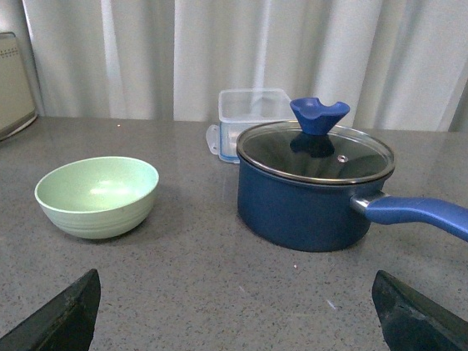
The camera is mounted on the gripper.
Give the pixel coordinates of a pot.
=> (311, 195)
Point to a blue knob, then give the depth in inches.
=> (320, 116), 13.0 inches
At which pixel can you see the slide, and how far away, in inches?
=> I can't find the slide in this picture.
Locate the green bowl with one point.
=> (97, 195)
